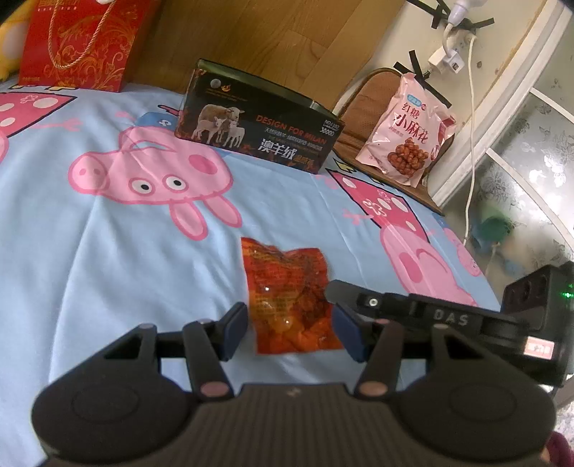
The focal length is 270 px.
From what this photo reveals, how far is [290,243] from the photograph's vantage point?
0.224 m

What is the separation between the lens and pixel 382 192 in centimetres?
45.9

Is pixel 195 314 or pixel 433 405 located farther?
pixel 195 314

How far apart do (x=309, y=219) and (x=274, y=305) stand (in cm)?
11.9

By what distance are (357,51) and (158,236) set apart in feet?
1.624

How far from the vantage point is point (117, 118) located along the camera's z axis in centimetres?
22.7

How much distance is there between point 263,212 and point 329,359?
13.7cm

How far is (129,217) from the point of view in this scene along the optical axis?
15.7 centimetres

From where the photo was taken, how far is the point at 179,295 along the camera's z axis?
0.466 feet

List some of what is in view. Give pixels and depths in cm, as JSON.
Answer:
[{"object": "pink snack bag", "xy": [405, 133], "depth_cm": 48.0}, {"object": "blue pig-print bed sheet", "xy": [107, 258], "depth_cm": 13.0}, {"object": "orange-red snack packet", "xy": [287, 298], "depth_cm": 17.6}]

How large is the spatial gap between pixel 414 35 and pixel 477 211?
1.636 ft

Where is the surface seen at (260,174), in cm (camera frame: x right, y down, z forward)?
(-3.6, -7.8, 28.3)

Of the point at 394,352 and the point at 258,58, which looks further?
the point at 258,58

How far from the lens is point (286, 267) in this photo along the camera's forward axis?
7.70 inches

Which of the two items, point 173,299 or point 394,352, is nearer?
point 394,352

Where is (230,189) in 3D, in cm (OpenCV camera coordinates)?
(-5.7, -5.1, 23.4)

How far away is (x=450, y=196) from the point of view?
70.2cm

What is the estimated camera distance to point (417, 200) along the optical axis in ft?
1.809
